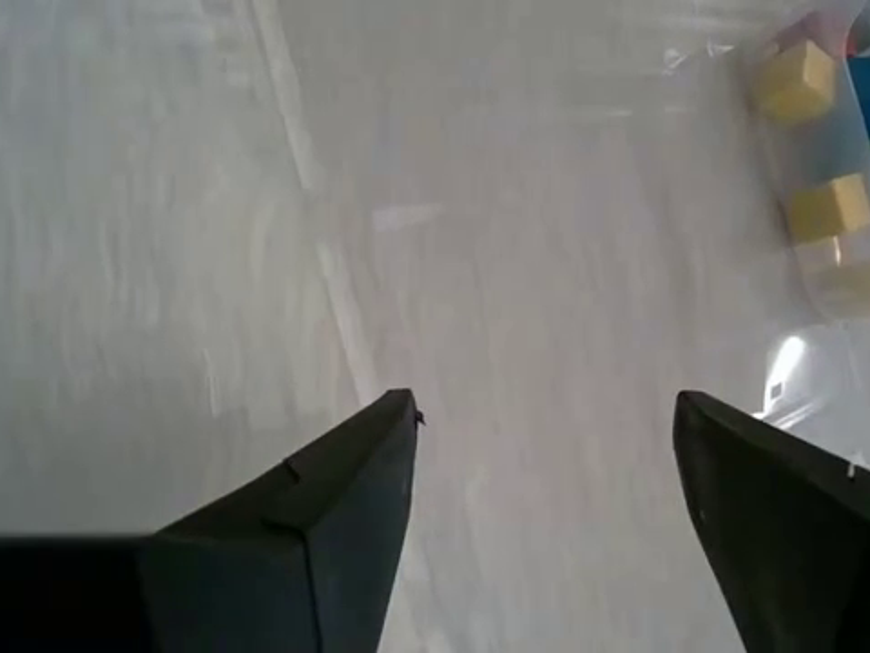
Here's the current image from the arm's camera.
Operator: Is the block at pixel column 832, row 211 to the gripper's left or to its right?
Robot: right
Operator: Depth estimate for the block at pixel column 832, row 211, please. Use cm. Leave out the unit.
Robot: 32.7
